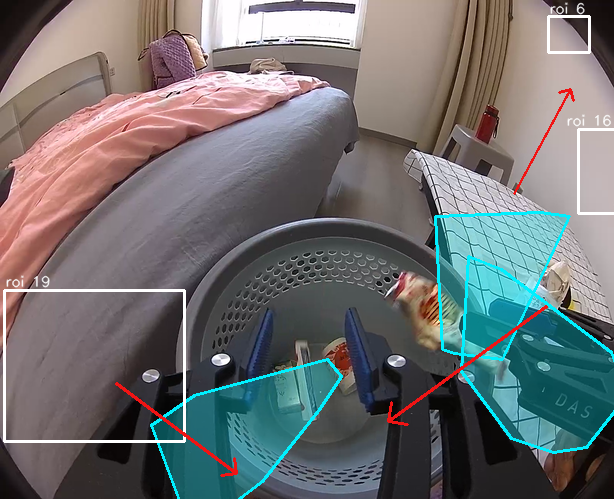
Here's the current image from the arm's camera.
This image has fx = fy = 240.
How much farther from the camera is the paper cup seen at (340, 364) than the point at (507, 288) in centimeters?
11.5

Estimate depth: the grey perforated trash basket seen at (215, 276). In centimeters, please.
18.7

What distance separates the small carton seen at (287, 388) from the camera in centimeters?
33.6

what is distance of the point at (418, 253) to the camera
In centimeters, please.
22.6

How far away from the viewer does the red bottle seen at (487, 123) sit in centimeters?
66.9

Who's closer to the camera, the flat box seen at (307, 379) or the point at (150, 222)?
point at (150, 222)

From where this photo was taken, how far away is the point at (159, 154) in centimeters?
28.6

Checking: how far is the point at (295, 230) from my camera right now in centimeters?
23.6

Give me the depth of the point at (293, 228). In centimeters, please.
23.4

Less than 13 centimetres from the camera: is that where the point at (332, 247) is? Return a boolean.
False

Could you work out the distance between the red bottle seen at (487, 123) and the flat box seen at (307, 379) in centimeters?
116.9

